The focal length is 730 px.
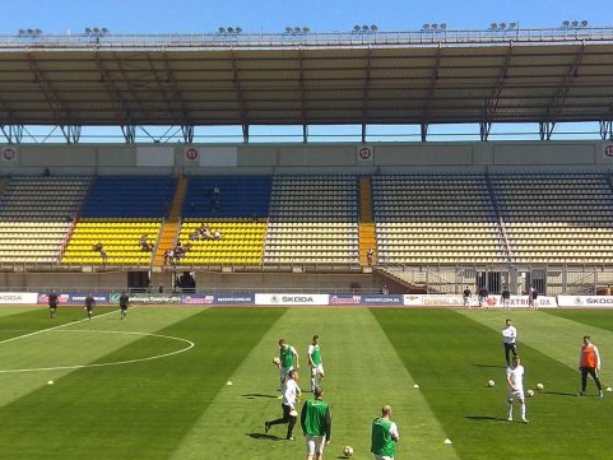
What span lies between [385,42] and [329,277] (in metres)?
19.0

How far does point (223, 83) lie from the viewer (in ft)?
208

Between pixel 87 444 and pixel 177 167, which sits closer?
pixel 87 444

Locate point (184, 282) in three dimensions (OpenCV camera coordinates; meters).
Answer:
(-10.14, 4.34, 59.57)

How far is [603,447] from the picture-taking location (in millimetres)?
15326

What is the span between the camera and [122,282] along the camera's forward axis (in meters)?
59.9

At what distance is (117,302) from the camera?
179 feet

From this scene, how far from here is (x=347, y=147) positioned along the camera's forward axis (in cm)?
7176

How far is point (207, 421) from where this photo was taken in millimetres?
17245

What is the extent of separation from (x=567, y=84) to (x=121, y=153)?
136 ft

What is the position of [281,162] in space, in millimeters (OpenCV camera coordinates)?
(-2587, -6552, 72280)

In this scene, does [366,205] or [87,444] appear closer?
[87,444]

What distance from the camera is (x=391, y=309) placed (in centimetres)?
5076

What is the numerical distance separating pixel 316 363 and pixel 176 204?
50.0m

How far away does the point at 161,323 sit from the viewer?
40.1 metres

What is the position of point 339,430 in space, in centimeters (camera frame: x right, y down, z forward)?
(76, 466, 1669)

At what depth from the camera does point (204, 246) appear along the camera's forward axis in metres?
62.3

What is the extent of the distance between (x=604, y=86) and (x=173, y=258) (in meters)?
39.1

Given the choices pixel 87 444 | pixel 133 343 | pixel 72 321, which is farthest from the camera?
pixel 72 321

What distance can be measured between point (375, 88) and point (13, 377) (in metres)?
47.6

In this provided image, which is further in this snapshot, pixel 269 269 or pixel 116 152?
pixel 116 152

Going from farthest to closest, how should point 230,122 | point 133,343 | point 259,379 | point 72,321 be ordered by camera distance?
point 230,122 → point 72,321 → point 133,343 → point 259,379

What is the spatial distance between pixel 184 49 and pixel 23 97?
56.1ft
